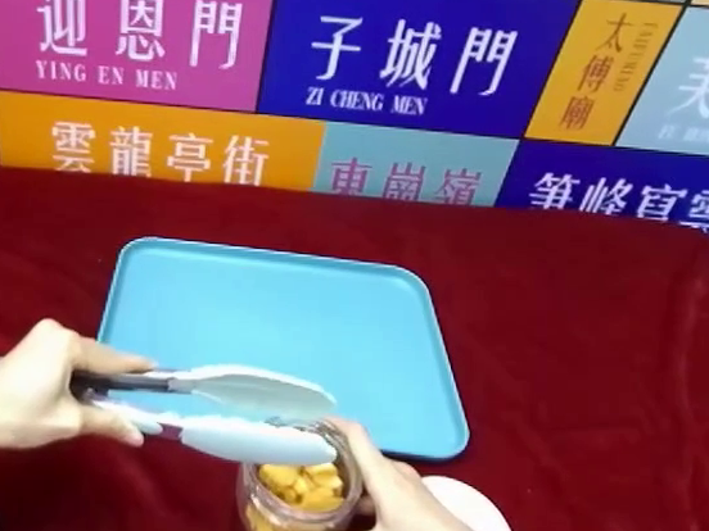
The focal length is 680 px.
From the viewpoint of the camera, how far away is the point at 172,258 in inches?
25.05

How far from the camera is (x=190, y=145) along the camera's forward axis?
76.2cm

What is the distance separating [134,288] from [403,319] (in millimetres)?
247

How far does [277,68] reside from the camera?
2.374ft

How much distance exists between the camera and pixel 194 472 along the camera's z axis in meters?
0.492

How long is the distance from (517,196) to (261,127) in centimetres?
32.1

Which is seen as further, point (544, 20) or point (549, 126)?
point (549, 126)

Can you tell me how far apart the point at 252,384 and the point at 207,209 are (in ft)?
1.104

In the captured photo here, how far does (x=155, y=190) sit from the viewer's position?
0.744m

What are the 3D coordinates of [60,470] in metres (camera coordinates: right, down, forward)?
(-0.205, 0.147, 0.456)

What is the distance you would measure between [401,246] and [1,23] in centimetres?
48.4

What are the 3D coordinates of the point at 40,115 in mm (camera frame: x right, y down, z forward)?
(-352, -170, 706)

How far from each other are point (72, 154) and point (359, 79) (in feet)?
1.110

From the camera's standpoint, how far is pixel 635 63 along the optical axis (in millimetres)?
788

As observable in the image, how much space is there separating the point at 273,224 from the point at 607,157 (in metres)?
0.398

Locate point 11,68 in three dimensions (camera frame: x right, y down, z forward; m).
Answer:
(-0.368, -0.214, 0.664)

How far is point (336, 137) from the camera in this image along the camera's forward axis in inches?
31.35

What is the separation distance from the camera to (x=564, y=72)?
0.782 m

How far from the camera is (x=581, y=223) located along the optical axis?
0.868 metres
